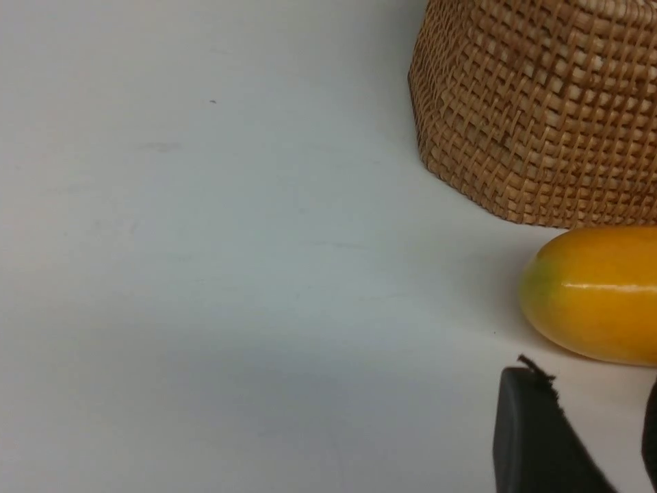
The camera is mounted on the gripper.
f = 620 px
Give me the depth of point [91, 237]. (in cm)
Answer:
26.4
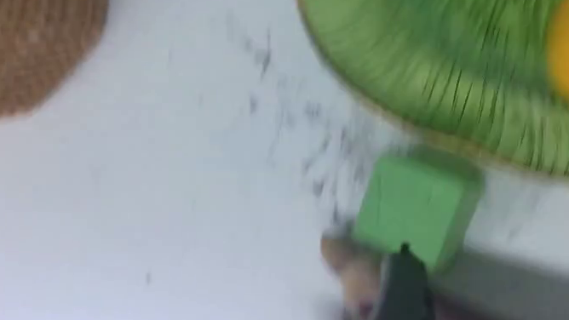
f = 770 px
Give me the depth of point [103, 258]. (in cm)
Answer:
39.7
